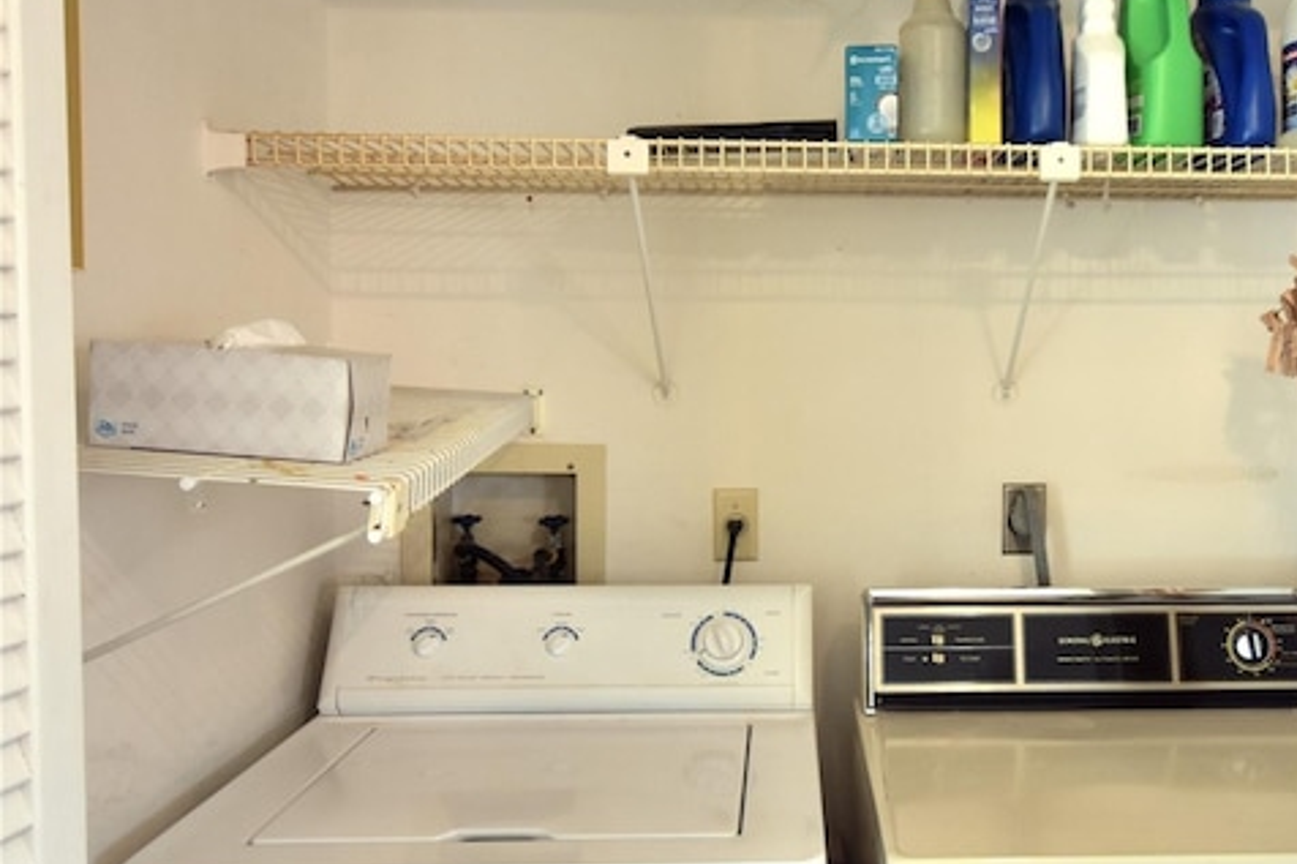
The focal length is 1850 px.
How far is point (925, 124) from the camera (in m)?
2.251
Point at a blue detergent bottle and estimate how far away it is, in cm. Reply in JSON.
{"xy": [1034, 50], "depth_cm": 227.0}
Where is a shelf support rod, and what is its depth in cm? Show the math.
Pixel: (219, 595)
Edges: (85, 658), (366, 530)
Span in the image = sqrt((366 - 85)^2 + (658 - 530)^2) = 309 px
True span: about 31.4 cm
Distance from the camera = focal length * true span / span in the image = 1850 * 31.4 / 309 = 188.0 cm
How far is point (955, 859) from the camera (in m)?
1.824
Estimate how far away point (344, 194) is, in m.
2.529
